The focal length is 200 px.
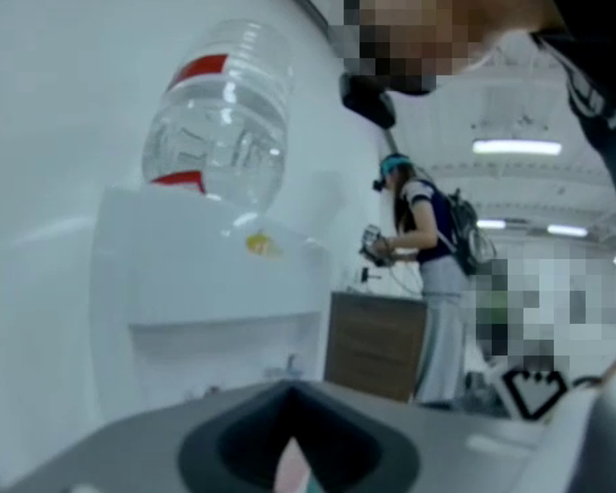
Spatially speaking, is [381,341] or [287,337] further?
[381,341]

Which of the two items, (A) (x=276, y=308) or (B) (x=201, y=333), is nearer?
(B) (x=201, y=333)

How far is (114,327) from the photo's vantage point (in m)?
0.09

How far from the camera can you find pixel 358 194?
1.49m

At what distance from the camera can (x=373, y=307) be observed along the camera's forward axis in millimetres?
920

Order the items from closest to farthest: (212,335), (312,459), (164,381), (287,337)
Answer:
(312,459), (164,381), (212,335), (287,337)

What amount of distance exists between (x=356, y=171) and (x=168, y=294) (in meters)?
1.55

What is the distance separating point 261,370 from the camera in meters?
0.22

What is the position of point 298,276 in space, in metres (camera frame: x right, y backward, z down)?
(-0.012, -0.242, 0.037)

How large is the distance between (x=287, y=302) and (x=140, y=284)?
0.15 metres

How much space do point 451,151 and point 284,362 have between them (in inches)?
157.06

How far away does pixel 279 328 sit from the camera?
256mm

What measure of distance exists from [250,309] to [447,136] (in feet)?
12.09

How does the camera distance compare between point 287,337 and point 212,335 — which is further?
point 287,337

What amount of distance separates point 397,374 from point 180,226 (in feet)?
3.38

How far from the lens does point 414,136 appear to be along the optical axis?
9.184ft

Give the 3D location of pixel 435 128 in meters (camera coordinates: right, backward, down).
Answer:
(1.829, -2.523, -1.746)

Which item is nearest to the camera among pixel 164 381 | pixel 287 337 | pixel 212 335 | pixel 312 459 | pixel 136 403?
pixel 312 459

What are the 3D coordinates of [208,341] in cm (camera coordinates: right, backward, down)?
(-10.2, -17.3, 9.5)

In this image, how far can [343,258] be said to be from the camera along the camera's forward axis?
1216mm

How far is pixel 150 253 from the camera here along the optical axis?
0.12 metres

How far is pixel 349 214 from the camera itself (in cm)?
133.0

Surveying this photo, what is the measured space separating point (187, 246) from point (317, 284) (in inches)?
7.25
